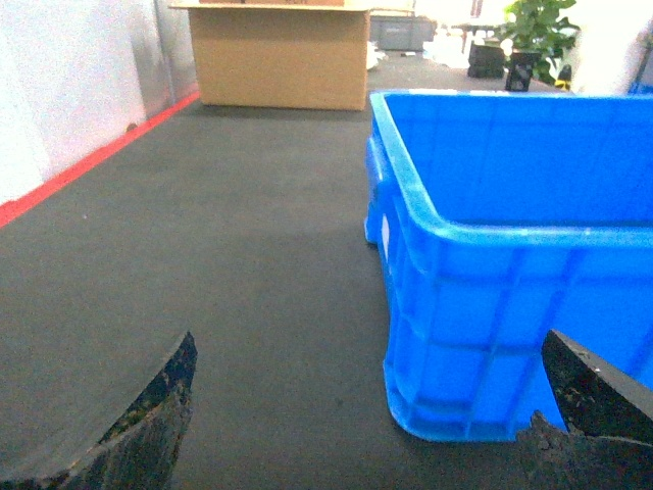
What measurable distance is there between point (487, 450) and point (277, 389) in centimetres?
15.8

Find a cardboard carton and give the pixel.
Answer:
(280, 55)

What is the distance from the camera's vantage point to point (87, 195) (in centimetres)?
63.2

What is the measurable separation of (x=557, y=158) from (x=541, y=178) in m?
0.028

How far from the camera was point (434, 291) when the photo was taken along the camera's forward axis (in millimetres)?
217

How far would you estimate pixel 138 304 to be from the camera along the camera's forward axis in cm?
40.9

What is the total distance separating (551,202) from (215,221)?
17.50 inches

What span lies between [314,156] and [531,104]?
1.420 feet

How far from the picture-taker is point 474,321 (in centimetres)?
22.5

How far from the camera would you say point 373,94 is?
438 millimetres

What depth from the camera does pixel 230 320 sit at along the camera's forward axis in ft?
1.277

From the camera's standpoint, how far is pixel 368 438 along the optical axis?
28.9 cm

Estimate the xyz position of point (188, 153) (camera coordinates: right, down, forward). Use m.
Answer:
(-0.288, -0.199, 0.806)

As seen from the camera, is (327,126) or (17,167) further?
(327,126)

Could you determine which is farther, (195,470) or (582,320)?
(195,470)

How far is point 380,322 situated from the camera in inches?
15.44

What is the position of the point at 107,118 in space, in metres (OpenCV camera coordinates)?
(-0.487, -0.291, 0.877)

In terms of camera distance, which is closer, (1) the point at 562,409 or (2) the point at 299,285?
(1) the point at 562,409
